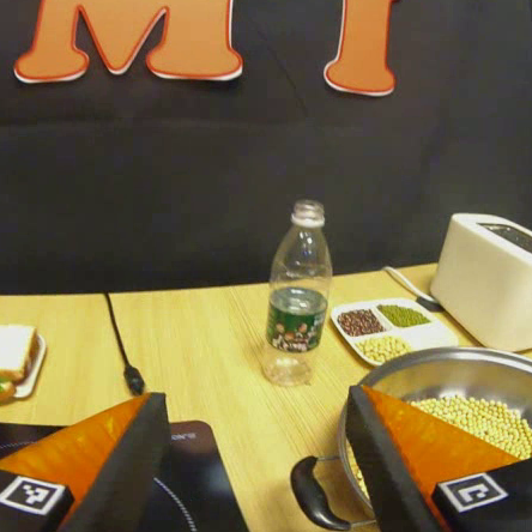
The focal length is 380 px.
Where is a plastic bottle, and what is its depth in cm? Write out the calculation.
Pixel: (303, 263)
Edge pixels: (269, 288), (327, 296)
Apparent span = sqrt((327 - 269)^2 + (296 - 288)^2) = 59 px
True span: about 5.7 cm
Depth = focal length * true span / apparent span = 380 * 5.7 / 59 = 36.7 cm
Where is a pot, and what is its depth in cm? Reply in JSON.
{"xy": [501, 368], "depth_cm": 33.1}
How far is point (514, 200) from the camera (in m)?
0.867
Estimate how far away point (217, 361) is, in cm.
43.2
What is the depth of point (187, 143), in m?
0.607
